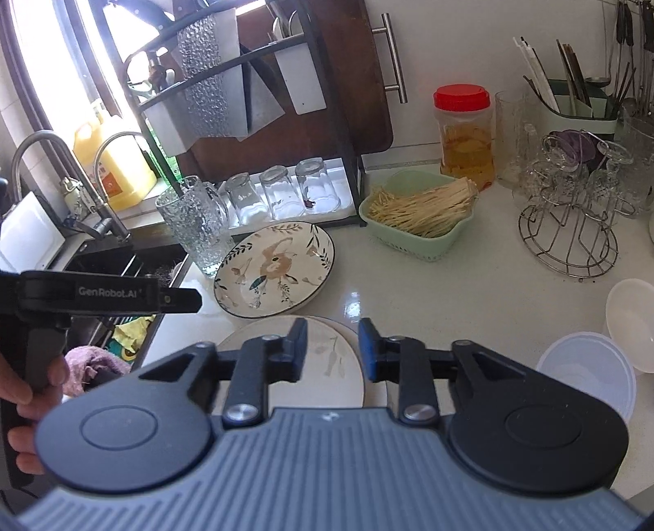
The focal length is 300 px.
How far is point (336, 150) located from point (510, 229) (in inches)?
11.90

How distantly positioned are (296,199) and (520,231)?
0.369 m

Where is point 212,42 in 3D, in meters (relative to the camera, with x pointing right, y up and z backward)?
(-0.152, 0.265, -0.295)

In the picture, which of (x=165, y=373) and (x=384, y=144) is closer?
(x=165, y=373)

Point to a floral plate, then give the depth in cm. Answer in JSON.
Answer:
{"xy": [274, 270], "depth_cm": 44.1}

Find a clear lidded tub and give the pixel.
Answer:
[589, 380]

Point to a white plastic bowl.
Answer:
(630, 323)

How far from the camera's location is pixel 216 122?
15.16 inches

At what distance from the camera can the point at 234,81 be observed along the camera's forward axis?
0.338m

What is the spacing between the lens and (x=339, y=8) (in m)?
0.350

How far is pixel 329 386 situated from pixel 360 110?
39.1 centimetres

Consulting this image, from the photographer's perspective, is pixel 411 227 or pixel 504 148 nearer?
pixel 411 227

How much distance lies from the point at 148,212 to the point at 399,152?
27.96 inches

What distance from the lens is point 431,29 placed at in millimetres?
371

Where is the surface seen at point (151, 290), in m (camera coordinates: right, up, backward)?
(-0.108, -0.023, -0.156)

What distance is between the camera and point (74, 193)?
0.801 metres

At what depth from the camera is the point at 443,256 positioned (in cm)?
38.6

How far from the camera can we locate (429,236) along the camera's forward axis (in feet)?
1.224

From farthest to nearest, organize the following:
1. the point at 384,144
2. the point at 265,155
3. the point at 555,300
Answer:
the point at 265,155 > the point at 384,144 > the point at 555,300

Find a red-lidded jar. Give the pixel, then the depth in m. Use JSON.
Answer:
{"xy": [466, 135], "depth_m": 0.411}

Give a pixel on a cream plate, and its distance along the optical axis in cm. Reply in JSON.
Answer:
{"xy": [327, 360], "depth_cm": 29.3}

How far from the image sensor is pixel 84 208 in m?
0.827

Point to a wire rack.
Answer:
(568,241)
